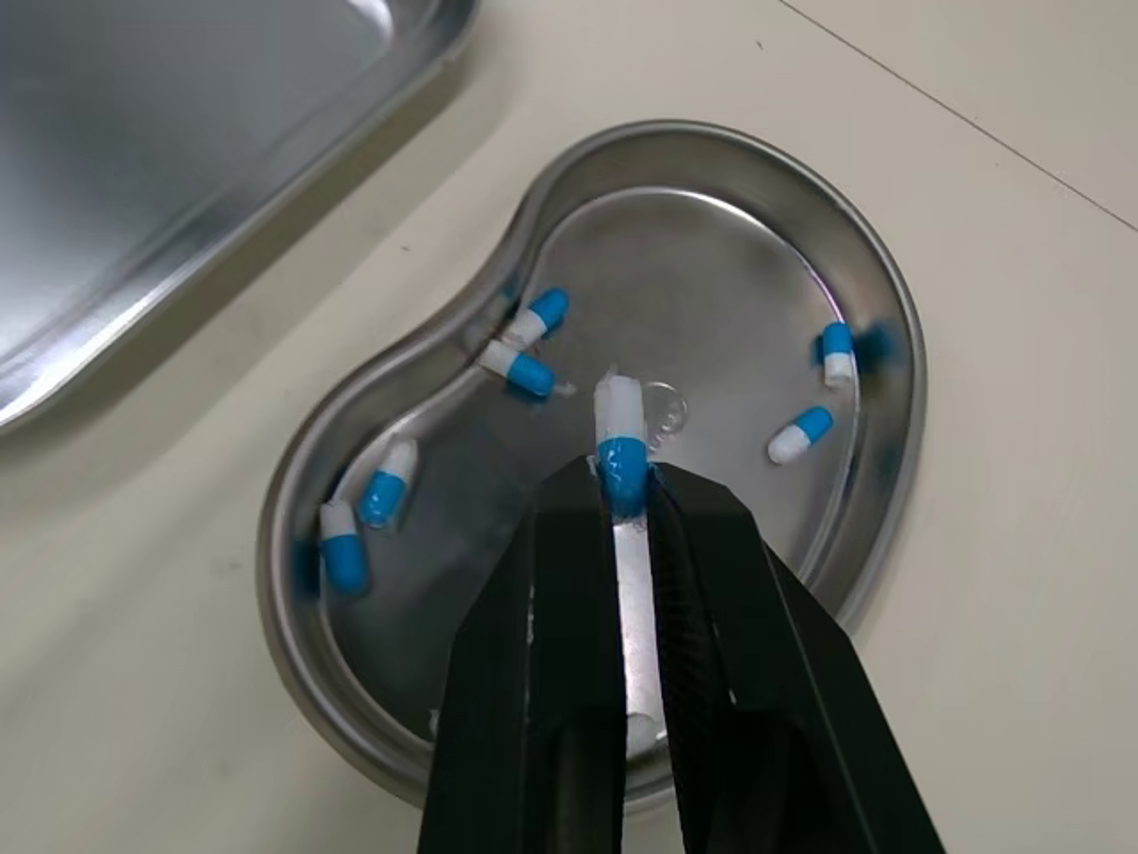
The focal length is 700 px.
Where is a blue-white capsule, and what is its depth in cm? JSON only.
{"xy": [342, 547], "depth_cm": 14.2}
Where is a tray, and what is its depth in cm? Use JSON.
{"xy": [705, 257], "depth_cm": 19.6}
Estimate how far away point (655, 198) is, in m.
0.198
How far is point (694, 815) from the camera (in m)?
0.068
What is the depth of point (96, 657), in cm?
13.9
